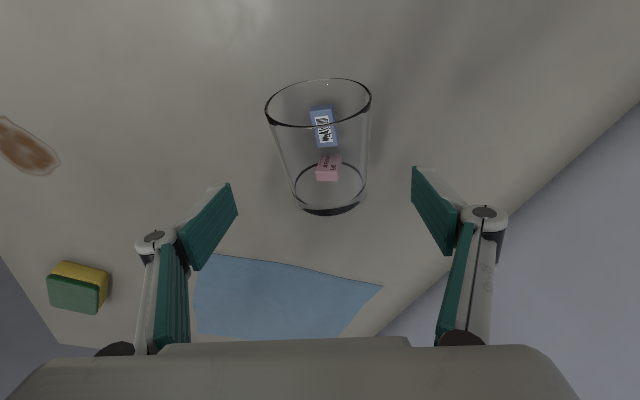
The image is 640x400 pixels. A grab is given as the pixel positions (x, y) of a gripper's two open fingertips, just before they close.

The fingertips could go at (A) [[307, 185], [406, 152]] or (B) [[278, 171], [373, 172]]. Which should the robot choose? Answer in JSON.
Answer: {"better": "B", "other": "finger_hits_object"}

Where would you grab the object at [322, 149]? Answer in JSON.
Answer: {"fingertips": [[271, 161], [380, 151]]}

